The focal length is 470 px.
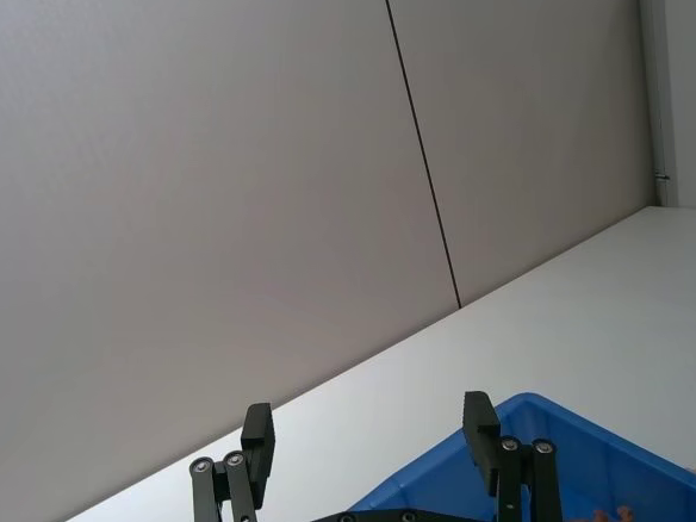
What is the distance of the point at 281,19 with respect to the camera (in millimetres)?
492

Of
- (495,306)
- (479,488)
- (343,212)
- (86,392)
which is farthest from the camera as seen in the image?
(495,306)

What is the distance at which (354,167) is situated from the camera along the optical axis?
0.56m

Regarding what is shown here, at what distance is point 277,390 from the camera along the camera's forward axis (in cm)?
55.8

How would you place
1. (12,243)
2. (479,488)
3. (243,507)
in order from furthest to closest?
(12,243)
(479,488)
(243,507)

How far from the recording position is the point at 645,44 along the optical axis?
0.71 metres

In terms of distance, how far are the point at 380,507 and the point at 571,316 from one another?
0.38 metres

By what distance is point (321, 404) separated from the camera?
0.53m

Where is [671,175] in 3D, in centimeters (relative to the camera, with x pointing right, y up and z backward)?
(51.2, 13.5, -74.0)

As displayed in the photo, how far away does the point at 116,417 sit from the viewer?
479 millimetres

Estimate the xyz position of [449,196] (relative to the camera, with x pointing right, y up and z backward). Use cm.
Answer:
(13.5, 8.6, -62.5)

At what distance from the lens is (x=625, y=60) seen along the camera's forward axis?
718 mm

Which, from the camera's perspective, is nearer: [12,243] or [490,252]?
[12,243]

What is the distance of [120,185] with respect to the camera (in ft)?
1.47

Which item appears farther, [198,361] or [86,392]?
[198,361]

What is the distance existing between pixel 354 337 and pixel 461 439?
27.9cm

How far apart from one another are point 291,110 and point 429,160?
0.19 m

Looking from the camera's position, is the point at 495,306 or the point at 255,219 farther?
the point at 495,306

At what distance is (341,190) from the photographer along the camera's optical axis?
55.3 centimetres

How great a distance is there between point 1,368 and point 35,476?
0.11 m

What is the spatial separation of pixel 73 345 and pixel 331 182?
317 millimetres

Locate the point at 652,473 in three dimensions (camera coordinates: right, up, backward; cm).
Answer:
(17.5, -12.2, -27.0)

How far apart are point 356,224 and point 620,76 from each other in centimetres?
49.8
